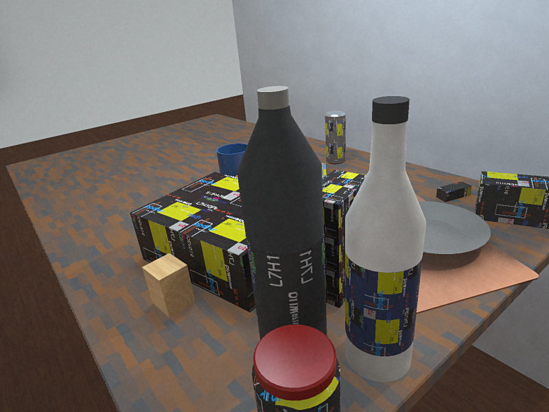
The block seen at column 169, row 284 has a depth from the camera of 52.6 cm.
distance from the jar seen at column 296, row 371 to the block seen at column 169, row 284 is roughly 26.9 cm
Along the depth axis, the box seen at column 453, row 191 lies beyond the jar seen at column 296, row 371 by 46.1 cm.
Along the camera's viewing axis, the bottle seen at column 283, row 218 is 37.0 cm out.
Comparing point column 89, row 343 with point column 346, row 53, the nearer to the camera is point column 89, row 343.
